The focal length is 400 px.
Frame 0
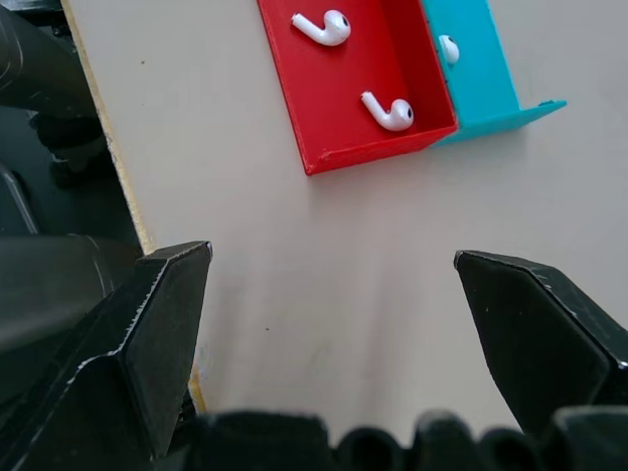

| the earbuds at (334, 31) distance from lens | 20.6 cm |
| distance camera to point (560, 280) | 7.3 cm |
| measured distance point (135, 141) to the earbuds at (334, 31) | 11.5 cm |
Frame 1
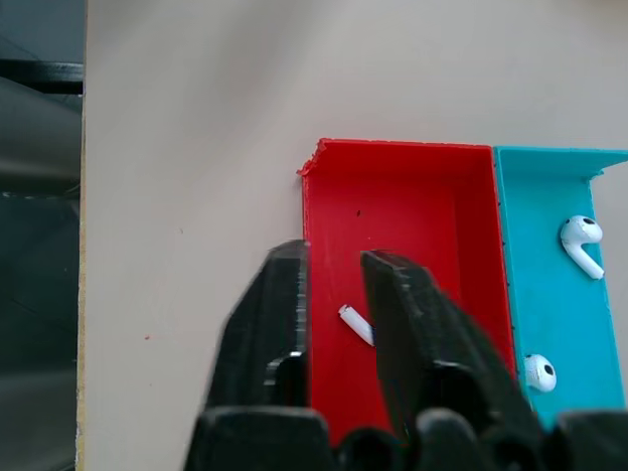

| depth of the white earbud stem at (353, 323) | 16.5 cm |
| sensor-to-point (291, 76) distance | 18.9 cm |
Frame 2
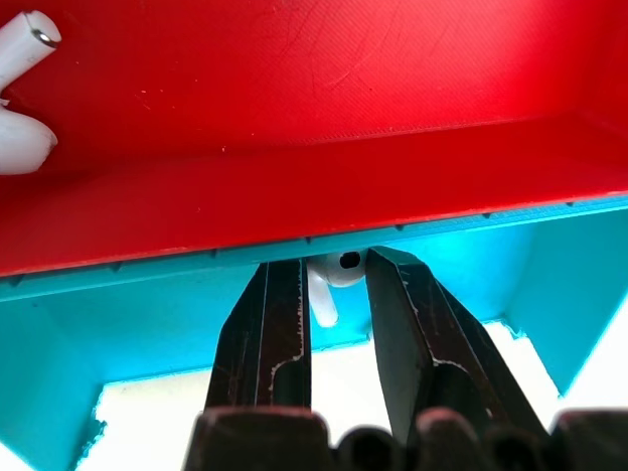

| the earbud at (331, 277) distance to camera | 9.8 cm |
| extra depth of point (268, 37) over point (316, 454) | 3.8 cm |
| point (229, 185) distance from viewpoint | 8.6 cm |
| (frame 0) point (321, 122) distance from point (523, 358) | 16.1 cm |
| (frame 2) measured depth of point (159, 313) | 12.1 cm |
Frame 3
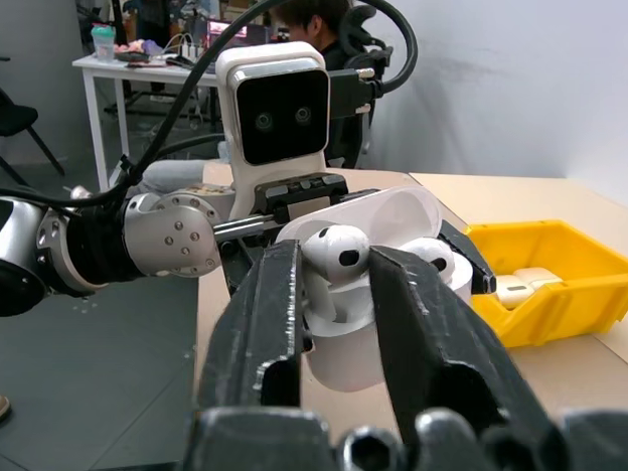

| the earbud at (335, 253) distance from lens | 9.7 cm |
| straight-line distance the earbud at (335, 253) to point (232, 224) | 7.5 cm |
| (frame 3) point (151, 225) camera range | 24.9 cm |
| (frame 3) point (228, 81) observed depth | 16.0 cm |
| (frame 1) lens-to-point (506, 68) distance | 20.7 cm |
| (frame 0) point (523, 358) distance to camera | 7.7 cm |
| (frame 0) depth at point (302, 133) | 20.6 cm |
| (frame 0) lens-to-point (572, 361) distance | 6.5 cm |
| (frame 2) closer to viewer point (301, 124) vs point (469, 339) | point (469, 339) |
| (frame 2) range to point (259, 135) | 9.5 cm |
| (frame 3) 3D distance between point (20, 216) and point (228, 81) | 19.4 cm |
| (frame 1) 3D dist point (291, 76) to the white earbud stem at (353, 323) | 11.8 cm |
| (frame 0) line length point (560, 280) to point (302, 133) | 15.5 cm |
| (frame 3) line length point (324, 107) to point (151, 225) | 13.9 cm |
